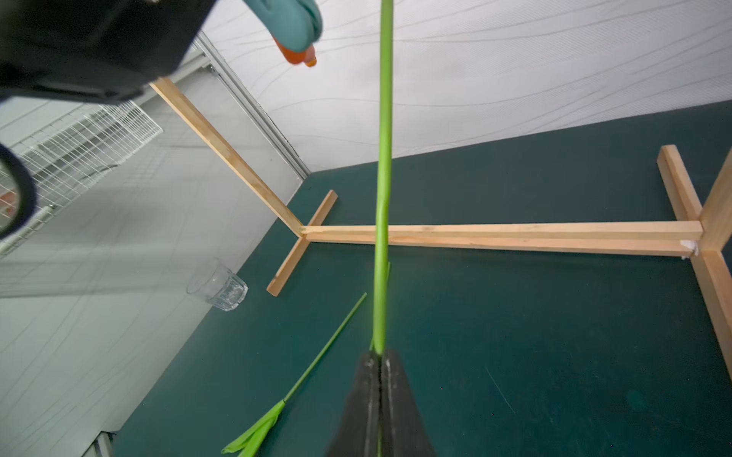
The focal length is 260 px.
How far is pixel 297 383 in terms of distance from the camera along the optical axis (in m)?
0.365

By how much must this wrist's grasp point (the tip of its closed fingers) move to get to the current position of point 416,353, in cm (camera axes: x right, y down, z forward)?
(5.4, 10.1, 22.4)

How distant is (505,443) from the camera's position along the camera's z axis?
23.2 cm

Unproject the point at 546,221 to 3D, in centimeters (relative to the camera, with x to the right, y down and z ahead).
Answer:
(24.2, -0.3, 35.5)

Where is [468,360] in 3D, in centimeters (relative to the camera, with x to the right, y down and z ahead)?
(10.8, 14.3, 28.9)

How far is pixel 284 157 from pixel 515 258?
2.417 ft

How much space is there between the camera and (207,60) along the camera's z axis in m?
0.684

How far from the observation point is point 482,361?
281 mm

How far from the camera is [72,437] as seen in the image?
49.7cm

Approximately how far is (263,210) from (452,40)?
637 millimetres

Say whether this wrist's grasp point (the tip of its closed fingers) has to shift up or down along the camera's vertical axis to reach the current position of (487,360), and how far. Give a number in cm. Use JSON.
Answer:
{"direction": "down", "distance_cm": 8.9}

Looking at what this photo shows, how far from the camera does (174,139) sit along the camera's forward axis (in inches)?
24.19

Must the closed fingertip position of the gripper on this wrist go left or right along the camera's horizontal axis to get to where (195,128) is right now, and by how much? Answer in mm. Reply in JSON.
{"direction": "left", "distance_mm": 269}

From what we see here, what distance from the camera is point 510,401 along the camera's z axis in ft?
0.818

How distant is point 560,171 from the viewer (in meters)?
0.400

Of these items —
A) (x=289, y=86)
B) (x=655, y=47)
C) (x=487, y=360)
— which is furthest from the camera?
(x=289, y=86)

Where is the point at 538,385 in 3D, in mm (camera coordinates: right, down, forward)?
(161, 146, 248)

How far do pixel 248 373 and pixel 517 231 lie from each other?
456 millimetres

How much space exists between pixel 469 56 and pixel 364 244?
1.228 ft

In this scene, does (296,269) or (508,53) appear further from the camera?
(296,269)

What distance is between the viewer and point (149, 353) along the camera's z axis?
58.0 cm

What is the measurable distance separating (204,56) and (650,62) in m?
0.927

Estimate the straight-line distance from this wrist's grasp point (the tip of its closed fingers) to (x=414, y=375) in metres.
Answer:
0.244

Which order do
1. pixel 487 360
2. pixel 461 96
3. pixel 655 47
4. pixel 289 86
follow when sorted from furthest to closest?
1. pixel 289 86
2. pixel 461 96
3. pixel 655 47
4. pixel 487 360

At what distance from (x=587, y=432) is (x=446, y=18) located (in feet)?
1.786

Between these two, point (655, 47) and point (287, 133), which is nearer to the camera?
point (655, 47)
